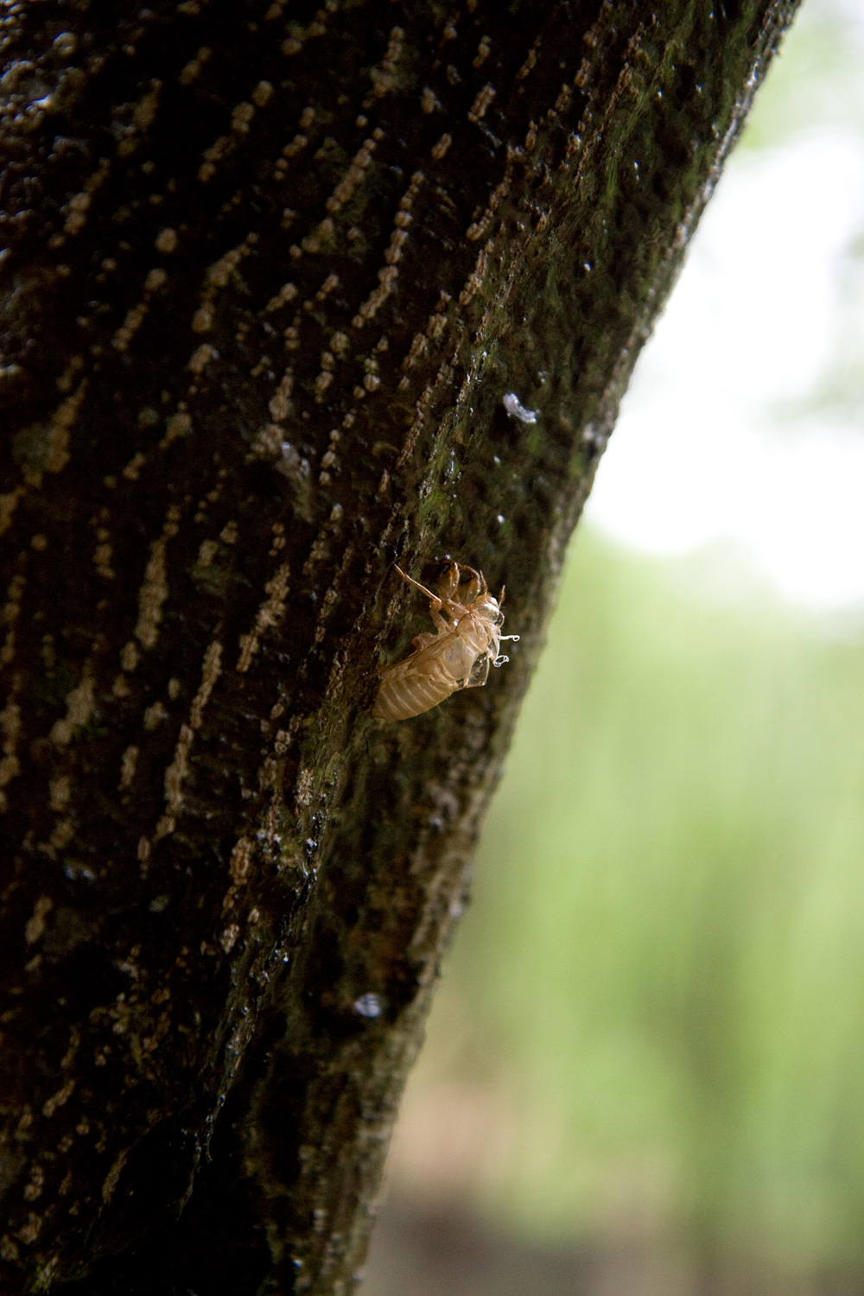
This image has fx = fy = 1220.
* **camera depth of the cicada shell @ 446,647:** 0.22m
